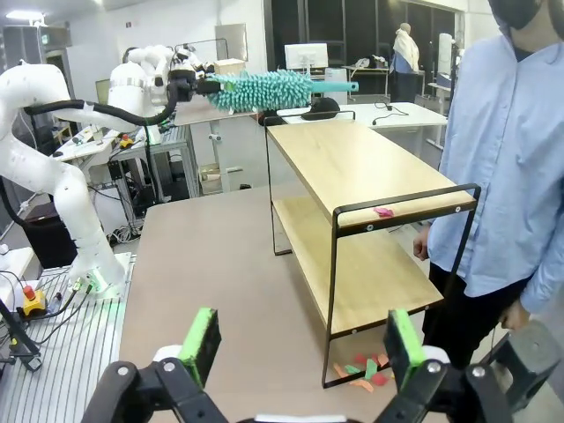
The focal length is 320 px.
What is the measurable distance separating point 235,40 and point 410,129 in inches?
174.94

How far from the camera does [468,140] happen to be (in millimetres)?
577

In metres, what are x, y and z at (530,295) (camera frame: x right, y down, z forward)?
(0.558, 0.171, 0.543)

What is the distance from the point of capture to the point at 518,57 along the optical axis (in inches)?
17.40

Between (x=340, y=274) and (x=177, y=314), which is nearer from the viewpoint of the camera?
(x=340, y=274)

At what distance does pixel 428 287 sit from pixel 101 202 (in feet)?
8.41

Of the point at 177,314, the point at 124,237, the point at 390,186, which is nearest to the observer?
the point at 390,186

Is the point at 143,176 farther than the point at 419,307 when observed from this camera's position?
Yes

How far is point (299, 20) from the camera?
5311 mm

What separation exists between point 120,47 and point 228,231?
5.34 m

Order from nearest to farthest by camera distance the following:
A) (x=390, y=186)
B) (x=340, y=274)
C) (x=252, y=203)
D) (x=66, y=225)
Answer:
(x=390, y=186), (x=340, y=274), (x=66, y=225), (x=252, y=203)

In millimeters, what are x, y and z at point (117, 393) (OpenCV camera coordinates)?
(-49, 53, 77)

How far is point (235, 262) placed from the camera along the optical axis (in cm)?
81.7

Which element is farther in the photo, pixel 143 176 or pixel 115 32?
pixel 115 32

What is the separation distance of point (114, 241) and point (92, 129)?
1072 mm

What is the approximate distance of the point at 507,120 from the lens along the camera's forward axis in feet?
1.59

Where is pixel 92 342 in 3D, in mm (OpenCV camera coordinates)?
(-535, 351, 752)

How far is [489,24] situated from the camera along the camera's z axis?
4.34 metres

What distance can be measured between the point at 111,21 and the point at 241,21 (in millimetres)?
2365

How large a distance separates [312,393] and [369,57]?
20.643ft

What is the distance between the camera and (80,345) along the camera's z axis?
740mm

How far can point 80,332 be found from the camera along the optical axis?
77.6cm

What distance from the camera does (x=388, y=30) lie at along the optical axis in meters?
5.19
